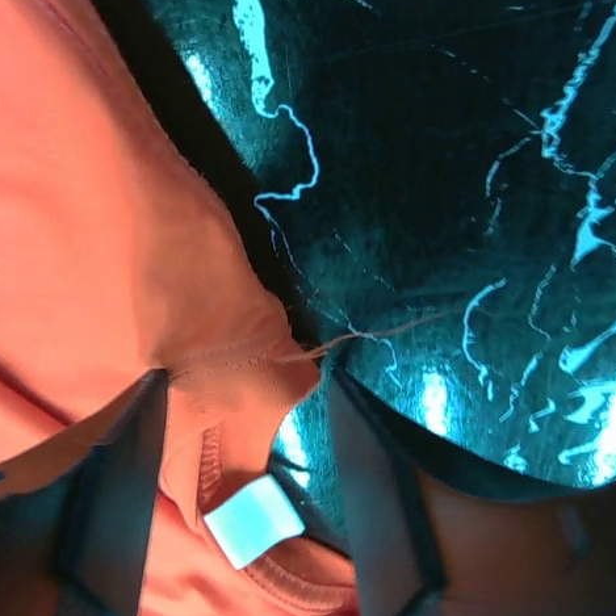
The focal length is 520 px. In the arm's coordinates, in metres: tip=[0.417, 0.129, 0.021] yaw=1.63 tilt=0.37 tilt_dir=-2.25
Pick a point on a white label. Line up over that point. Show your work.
White label: pixel (252, 519)
Going straight down, the gripper lands at: (246, 379)
Offset right in the picture: about 0.001 m
Offset up in the picture: about -0.068 m
Picture right, in the arm's axes = (cos(yaw), sin(yaw)) = (cos(1.63), sin(1.63)) = (-0.059, 0.998)
Picture up, in the arm's axes = (-sin(yaw), cos(yaw)) = (-0.998, -0.059)
Move = offset right * picture right + offset up * picture up = 0.001 * (-0.059, 0.998) + (-0.068) * (-0.998, -0.059) = (0.068, 0.005) m
New position = tip + move = (0.417, 0.129) + (0.068, 0.005) = (0.485, 0.134) m
Length of the move = sqrt(0.068^2 + 0.005^2) = 0.068 m
Lined up before the move (within 0.02 m)? 0.068 >= 0.02, so no
